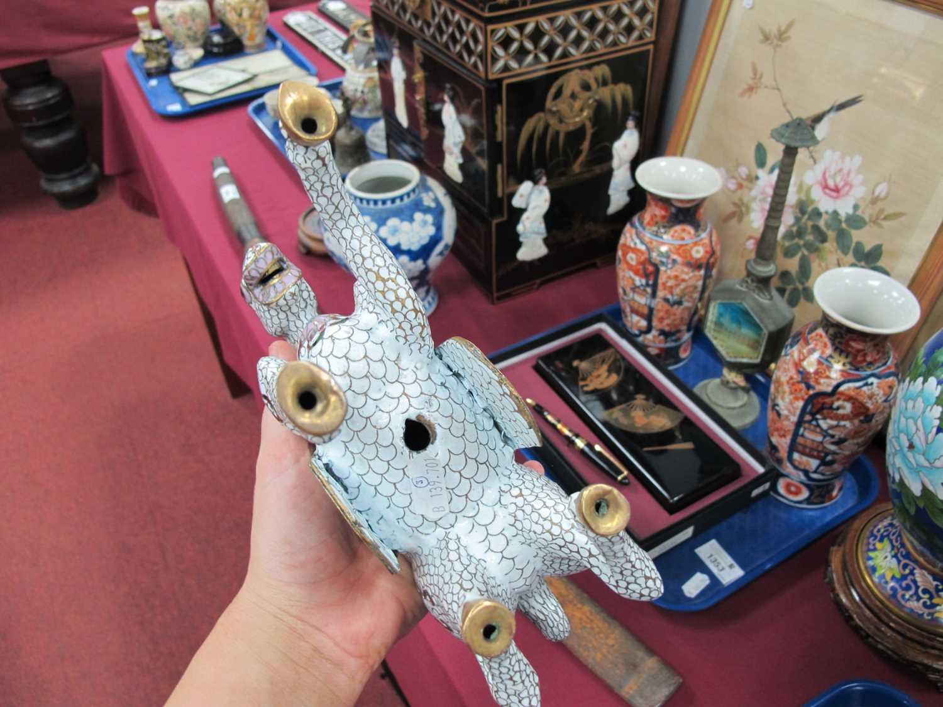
**Question:** At what distance from the camera does the blue and white porcelain vase at column 405, row 218 appear? Give it in centimeters.
**Answer:** About 107.6 centimetres

**Question:** Depth reading at the mother-of-pearl figure on cabinet at column 623, row 165? Give it in centimeters.
**Answer:** About 118.6 centimetres

**Question:** Give me the range from the camera to the point at column 545, row 237. Give it in centimeters.
**Answer:** About 120.5 centimetres

